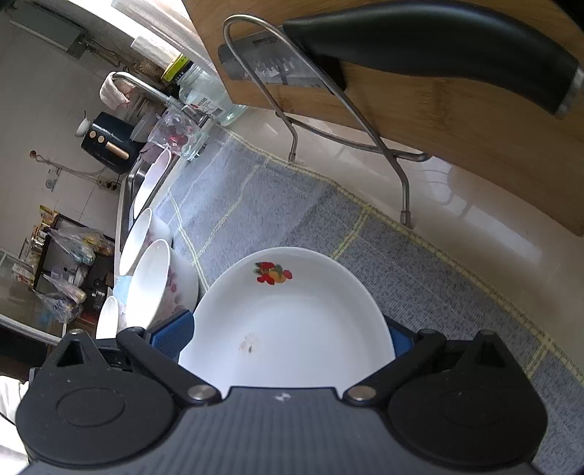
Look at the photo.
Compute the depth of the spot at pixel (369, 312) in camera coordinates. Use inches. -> approx. 4.6 in
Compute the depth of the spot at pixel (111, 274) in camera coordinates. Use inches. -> approx. 78.9 in
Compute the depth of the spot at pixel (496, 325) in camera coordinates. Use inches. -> approx. 4.1 in
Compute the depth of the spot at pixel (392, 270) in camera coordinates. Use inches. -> approx. 6.3 in
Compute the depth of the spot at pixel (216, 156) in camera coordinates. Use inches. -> approx. 15.9 in
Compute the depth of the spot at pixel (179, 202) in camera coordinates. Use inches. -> approx. 17.4 in
